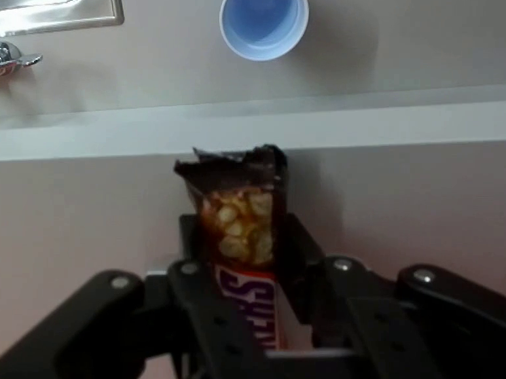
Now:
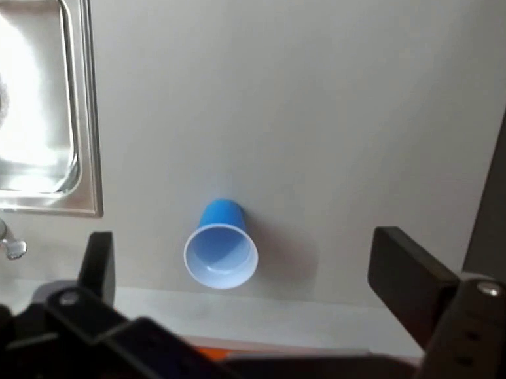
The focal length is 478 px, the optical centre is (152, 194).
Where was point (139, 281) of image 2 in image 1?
[172, 96]
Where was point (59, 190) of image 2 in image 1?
out of view
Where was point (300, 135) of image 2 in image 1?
out of view
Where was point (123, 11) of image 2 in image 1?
out of view
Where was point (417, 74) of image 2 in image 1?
out of view
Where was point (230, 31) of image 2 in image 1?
out of view
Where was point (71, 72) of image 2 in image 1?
out of view
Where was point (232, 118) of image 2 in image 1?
out of view
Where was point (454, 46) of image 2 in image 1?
out of view
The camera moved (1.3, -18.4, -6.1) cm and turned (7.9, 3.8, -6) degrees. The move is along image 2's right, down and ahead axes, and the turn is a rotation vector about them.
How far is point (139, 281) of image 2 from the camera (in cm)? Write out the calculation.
Match in image 1: (172, 96)
Lens distortion: small
Without the rotation = (172, 96) rotated by (-7.9, -3.8, 6) degrees = (147, 164)
Shift in y = 164 - 281 = -117 px
Pixels from centre = 164 - 194 = -30 px
Depth = (focal length * move down - pixels from centre * move ahead) / shift = (478 * (-18.4) - (-30) * (-6.1)) / (-117) = (-8795.2 - 183) / (-117) = -8978.2 / (-117) = 76.7 cm
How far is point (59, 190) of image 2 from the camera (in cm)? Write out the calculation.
Match in image 1: out of view, so can't triangulate
Depth by eye: about 74.7 cm
